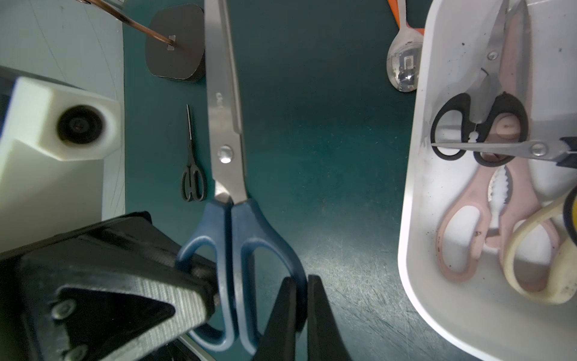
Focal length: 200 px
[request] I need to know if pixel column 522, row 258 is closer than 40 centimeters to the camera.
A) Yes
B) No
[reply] A
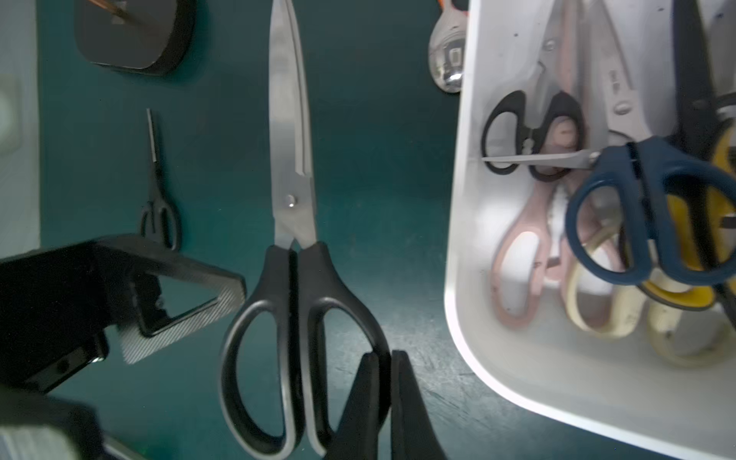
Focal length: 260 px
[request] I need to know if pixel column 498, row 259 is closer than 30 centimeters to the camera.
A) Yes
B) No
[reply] A
